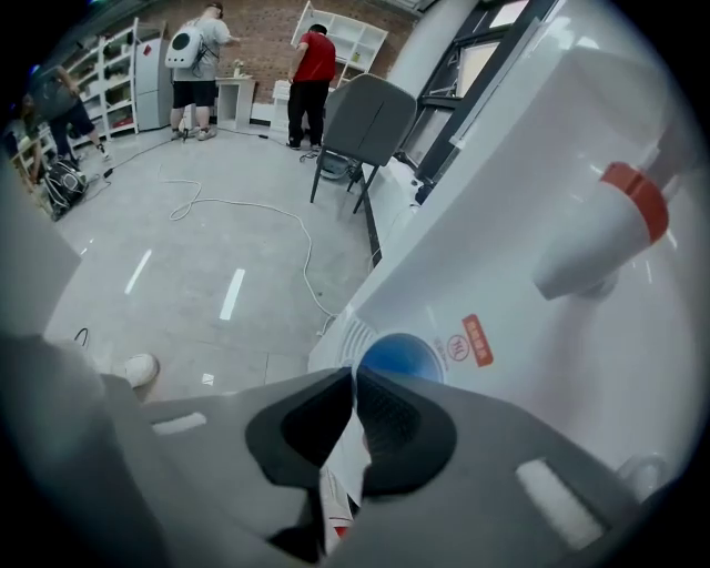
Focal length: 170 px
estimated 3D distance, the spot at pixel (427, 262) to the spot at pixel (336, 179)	64.7 inches.
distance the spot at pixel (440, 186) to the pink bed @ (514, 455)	Not in view.
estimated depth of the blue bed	Not visible.
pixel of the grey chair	(361, 128)
